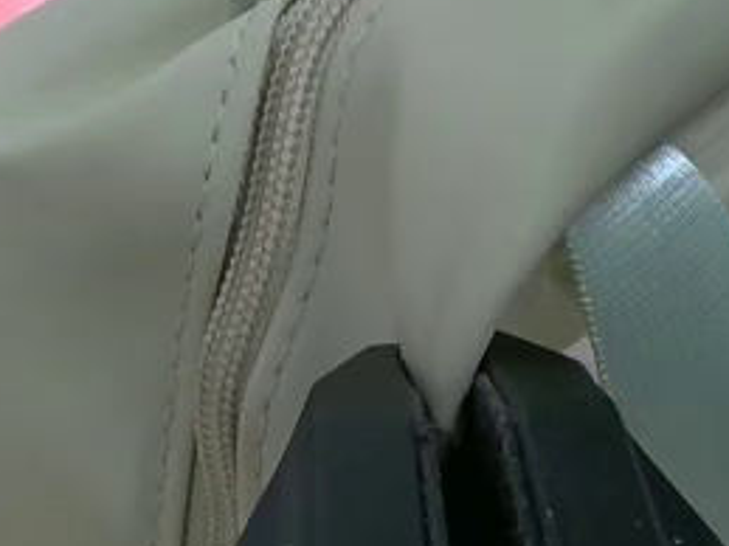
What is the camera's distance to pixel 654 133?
0.339 ft

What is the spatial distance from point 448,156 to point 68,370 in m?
0.054

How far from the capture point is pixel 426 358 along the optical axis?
0.302ft

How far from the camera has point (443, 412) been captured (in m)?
0.089

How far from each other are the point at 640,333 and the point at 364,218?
0.028 m

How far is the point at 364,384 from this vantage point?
0.276 ft

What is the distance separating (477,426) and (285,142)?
1.66 inches

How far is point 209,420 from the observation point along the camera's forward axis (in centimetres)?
12.0

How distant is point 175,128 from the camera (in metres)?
0.116

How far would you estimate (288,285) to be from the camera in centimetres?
11.2

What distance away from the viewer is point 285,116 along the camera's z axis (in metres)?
0.113

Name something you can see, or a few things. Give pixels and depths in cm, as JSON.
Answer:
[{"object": "zipper", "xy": [254, 232], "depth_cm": 11.4}]

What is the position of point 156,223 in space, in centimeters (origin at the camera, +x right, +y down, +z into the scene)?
(-2.2, -0.5, 11.7)

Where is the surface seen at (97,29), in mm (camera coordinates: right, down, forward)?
(-32, -29, 135)

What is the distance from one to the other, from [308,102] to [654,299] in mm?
39
